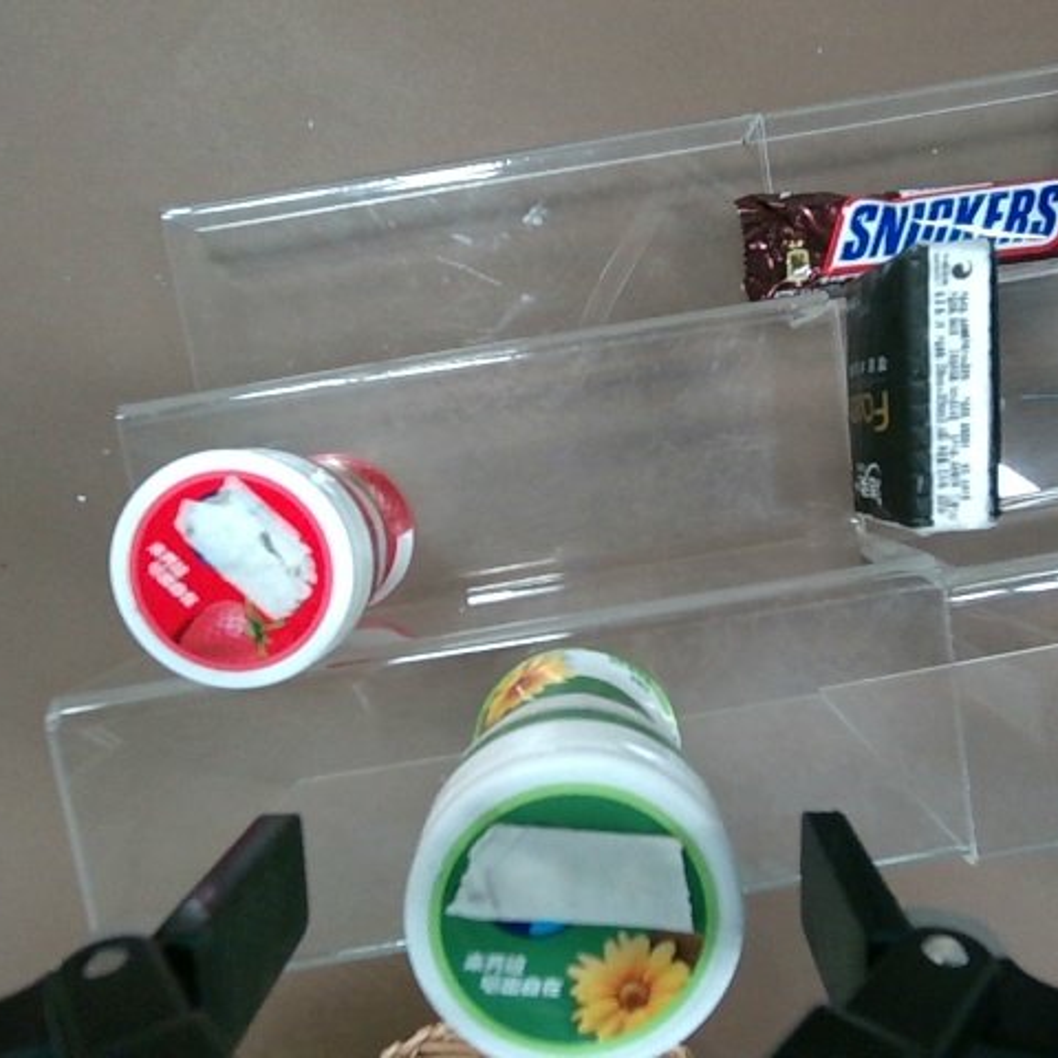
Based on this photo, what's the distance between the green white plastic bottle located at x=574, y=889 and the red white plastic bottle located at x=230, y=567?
107 mm
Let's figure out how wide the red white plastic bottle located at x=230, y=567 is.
53 mm
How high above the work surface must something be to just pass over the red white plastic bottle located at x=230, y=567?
173 mm
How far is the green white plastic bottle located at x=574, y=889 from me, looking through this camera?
131 mm
